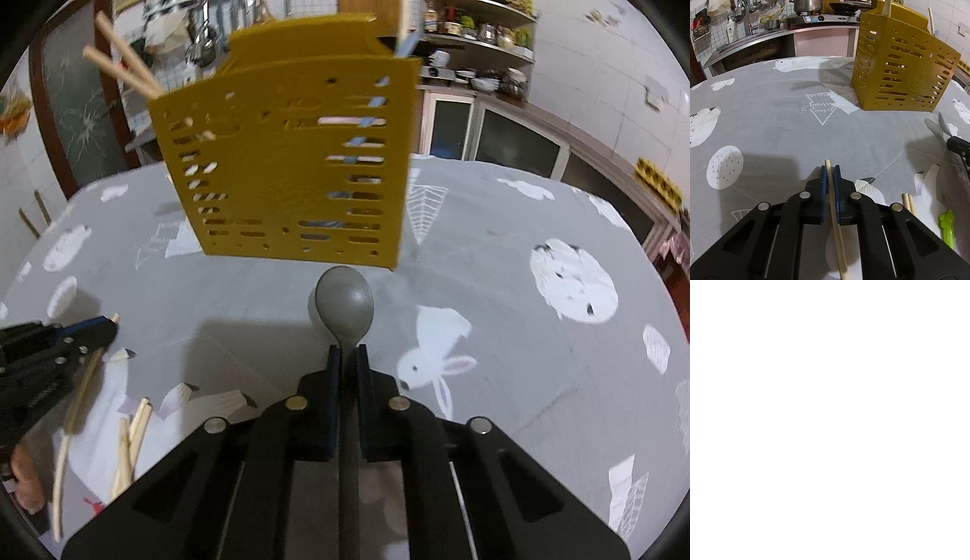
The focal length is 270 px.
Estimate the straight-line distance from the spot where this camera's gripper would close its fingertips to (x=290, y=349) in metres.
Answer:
0.032

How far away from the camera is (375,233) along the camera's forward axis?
15.8 cm

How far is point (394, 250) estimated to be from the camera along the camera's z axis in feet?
0.544

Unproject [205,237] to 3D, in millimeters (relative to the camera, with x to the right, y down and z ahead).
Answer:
(-105, -34, 178)

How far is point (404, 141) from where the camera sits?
11.3 cm

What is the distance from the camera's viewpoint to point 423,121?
1011mm

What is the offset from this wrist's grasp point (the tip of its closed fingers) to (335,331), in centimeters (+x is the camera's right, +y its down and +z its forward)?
(-0.7, -1.1, 0.7)

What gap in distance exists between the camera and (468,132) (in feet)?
3.658

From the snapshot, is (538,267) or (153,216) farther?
(153,216)

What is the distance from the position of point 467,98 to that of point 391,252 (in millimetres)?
1306

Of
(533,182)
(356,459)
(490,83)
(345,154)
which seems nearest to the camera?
(356,459)

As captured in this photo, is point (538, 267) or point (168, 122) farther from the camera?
point (538, 267)

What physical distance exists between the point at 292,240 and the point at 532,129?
118.9cm

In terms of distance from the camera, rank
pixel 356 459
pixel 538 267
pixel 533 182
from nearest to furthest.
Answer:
pixel 356 459 → pixel 538 267 → pixel 533 182

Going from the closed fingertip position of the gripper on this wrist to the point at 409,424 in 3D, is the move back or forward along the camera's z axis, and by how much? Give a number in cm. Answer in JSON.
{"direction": "back", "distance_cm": 6.4}

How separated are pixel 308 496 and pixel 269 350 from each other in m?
0.080

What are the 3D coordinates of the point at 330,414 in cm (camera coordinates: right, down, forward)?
(-0.5, 4.0, 7.5)

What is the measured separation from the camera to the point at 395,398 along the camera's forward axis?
0.078m

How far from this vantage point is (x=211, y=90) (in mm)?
95

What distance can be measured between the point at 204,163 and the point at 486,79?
178.8 centimetres

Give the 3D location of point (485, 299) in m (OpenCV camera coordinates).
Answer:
(0.089, 0.011, 0.154)

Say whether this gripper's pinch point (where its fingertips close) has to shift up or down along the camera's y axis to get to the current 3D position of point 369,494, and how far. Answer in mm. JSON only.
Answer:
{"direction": "down", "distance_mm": 57}

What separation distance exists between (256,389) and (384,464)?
0.238 feet

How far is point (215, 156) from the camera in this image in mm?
127

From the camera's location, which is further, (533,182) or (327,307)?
(533,182)

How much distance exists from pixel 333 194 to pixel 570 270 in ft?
0.677

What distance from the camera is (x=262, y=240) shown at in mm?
173
